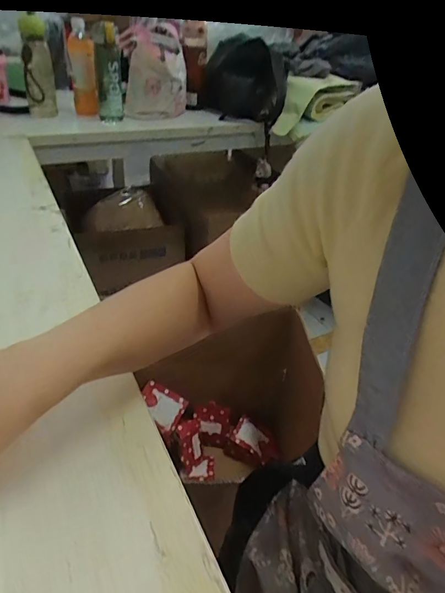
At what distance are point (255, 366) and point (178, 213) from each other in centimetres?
59.0

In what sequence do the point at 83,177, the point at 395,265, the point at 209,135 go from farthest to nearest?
the point at 83,177 > the point at 209,135 > the point at 395,265

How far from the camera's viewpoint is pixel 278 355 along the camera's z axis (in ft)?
3.841

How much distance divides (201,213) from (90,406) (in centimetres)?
122.6

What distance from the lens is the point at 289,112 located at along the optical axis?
118.8cm

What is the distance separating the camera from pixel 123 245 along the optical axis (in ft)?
4.534

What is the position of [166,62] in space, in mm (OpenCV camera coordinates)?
(-134, -560, 1019)

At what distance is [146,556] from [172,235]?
1251 millimetres

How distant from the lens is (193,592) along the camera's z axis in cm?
26.2

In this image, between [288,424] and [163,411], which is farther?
[288,424]

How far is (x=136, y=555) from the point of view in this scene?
28.0 cm

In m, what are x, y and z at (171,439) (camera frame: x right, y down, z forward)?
(-0.130, 0.361, 1.072)

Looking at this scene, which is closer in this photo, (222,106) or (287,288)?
(287,288)

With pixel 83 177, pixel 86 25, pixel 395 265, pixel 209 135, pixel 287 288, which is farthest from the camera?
pixel 83 177

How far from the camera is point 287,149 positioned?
1.215 m

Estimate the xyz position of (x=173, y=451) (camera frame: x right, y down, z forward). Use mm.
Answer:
(-123, 389, 1065)

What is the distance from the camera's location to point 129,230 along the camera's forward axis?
1391 mm

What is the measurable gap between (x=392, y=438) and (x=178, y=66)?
3.541 ft

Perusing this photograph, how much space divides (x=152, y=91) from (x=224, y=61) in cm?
27.3

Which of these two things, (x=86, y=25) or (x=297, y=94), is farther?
(x=297, y=94)

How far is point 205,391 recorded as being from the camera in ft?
3.694

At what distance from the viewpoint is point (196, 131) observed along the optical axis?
1161mm

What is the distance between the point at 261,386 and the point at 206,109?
0.793m
